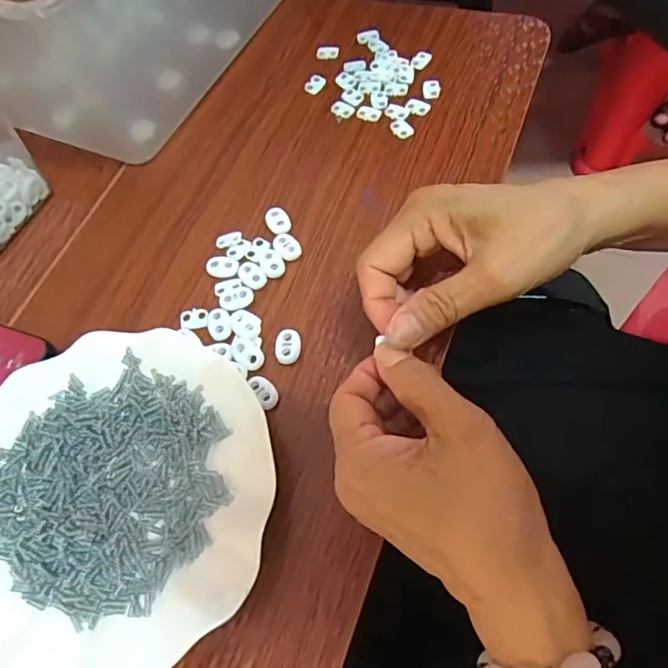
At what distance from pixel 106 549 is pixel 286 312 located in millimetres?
169

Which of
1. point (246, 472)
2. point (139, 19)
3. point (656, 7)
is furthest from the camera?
point (656, 7)

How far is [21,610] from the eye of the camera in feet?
0.90

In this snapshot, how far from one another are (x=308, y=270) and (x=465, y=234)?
133mm

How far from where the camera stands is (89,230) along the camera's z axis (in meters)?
0.41

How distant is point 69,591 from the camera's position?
0.28 meters

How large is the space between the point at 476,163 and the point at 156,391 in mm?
273

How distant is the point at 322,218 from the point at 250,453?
0.576ft

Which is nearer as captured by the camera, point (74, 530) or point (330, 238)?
point (74, 530)

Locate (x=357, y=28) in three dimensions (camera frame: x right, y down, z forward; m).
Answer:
(0.021, -0.264, 0.469)

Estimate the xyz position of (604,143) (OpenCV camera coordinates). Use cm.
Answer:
(52.8, -37.2, 105.6)

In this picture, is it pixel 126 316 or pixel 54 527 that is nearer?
pixel 54 527

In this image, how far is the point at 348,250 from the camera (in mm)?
370

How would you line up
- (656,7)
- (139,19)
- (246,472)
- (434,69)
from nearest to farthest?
(246,472)
(434,69)
(139,19)
(656,7)

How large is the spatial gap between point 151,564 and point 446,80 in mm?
399

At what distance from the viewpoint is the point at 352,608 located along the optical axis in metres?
0.26

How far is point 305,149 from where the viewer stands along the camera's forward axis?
41.7 cm

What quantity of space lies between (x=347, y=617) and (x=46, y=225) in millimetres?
357

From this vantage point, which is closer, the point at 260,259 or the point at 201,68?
the point at 260,259

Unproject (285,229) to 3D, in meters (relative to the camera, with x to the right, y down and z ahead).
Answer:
(-0.034, -0.073, 0.379)

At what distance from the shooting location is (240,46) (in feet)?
1.60

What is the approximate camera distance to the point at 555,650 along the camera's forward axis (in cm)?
19.5

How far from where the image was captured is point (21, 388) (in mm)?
326
